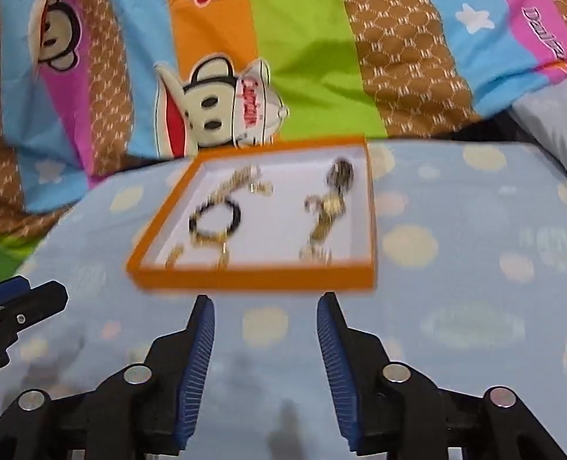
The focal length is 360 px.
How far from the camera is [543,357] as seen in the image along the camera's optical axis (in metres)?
0.179

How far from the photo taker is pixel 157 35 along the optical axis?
49.6cm

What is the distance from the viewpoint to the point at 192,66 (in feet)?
1.676

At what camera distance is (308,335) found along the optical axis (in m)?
0.244

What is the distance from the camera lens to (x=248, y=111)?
1.735ft

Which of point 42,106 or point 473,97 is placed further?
point 42,106

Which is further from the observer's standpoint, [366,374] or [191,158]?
[191,158]

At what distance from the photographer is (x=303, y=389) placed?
0.212m

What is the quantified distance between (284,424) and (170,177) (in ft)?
1.208

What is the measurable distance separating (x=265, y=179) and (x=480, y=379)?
1.017 ft

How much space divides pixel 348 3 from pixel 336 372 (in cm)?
54.3

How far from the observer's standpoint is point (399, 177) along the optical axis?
36.4cm

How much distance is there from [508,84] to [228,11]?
43.6cm

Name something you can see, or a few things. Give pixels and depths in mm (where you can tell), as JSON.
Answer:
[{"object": "striped cartoon-monkey blanket", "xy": [263, 0], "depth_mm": 489}, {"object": "black bead bracelet", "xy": [216, 217]}, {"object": "dotted blue pillow", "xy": [497, 292], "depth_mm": 229}]

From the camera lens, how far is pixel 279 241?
33.0 cm

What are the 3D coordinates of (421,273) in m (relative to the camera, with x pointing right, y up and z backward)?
(0.106, -0.034, -0.262)

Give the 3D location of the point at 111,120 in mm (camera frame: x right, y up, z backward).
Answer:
(-313, 198, -587)

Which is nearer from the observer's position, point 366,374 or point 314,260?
point 366,374
